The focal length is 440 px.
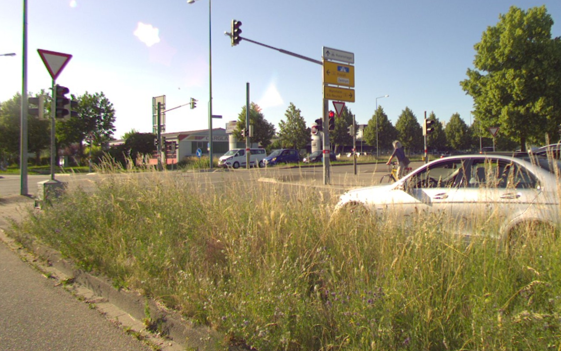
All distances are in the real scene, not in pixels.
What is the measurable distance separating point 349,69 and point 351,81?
0.54 m

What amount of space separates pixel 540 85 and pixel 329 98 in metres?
21.4

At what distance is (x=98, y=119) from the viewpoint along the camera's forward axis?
6422 centimetres

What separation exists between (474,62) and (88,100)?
53128 millimetres

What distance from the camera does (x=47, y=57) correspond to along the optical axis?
1166cm

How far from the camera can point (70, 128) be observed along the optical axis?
6230 centimetres

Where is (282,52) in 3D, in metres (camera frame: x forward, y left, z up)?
(17.64, -0.10, 4.84)

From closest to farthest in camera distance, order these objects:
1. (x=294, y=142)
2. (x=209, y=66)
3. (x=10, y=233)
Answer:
(x=10, y=233), (x=209, y=66), (x=294, y=142)

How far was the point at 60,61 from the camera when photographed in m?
11.9

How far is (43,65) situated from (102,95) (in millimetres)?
58462

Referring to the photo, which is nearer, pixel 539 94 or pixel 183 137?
pixel 539 94

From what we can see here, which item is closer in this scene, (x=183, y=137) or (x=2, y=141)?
(x=2, y=141)

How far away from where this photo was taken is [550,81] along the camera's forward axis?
30.5 meters

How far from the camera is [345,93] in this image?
64.6 feet

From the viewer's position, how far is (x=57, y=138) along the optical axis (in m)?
63.6

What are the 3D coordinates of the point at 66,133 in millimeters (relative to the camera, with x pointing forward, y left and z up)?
(62677, 28657, 5651)

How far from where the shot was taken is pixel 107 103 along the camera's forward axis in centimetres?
6473

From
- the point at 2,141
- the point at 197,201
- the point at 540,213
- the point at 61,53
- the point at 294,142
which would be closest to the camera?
the point at 540,213

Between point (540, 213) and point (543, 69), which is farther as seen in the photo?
point (543, 69)

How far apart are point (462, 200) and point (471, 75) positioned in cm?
3481

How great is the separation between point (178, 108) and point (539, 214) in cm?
3676

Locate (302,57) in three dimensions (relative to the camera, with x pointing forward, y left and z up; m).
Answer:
(18.36, -0.93, 4.84)

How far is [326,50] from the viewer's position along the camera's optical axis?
1888 cm
